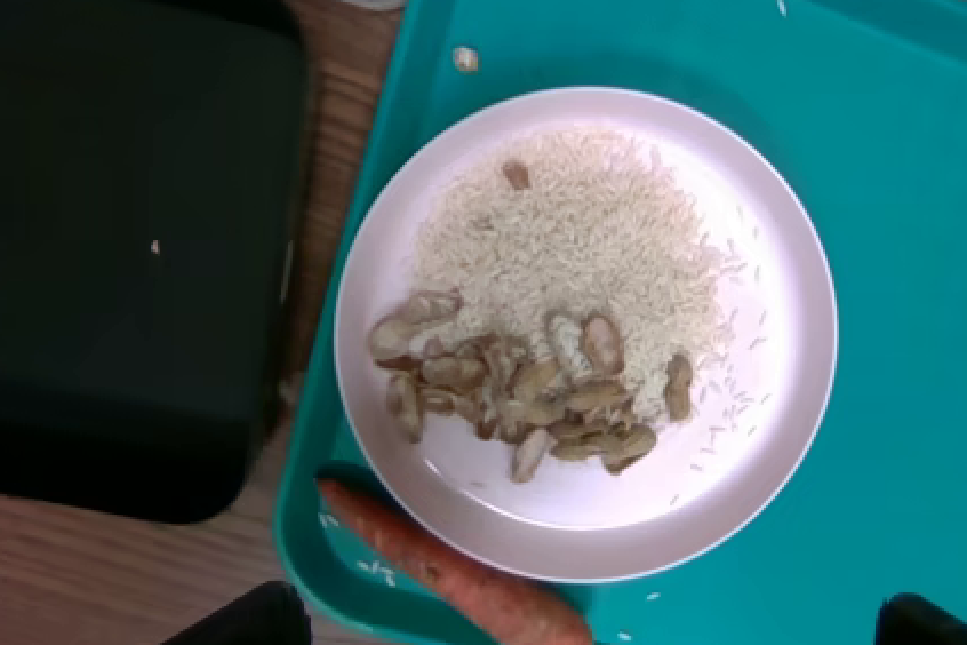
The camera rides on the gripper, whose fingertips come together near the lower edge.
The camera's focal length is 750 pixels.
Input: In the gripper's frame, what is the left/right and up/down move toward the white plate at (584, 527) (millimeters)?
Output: The gripper should go 3 millimeters left and 125 millimeters down.
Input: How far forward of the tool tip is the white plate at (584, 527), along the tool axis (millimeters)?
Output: Approx. 176 millimeters.
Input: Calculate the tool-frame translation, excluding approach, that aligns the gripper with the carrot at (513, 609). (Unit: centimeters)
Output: The alignment correction needed for the carrot at (513, 609) in the gripper's frame is 3.1 centimeters left and 14.4 centimeters down.
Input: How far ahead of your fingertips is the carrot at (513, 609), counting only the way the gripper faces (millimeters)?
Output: Still 149 millimeters.
